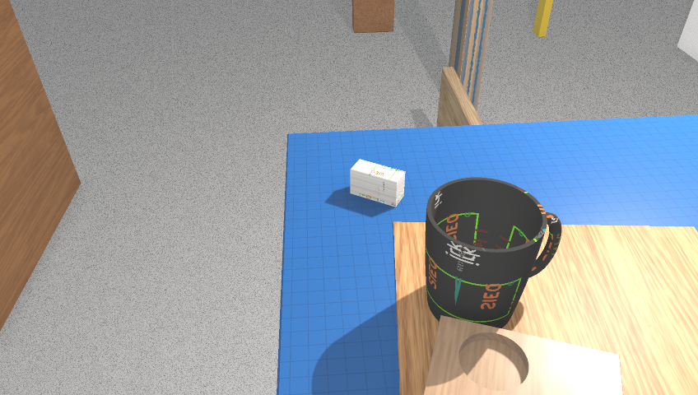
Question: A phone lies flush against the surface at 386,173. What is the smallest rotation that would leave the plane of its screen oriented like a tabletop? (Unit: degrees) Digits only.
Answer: 0

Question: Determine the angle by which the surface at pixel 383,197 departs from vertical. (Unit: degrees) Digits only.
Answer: 0

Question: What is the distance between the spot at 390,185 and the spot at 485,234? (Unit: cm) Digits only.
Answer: 13.0

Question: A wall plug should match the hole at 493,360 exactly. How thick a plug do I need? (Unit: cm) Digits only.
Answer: 5.0

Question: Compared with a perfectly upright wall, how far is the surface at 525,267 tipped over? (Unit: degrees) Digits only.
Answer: 4

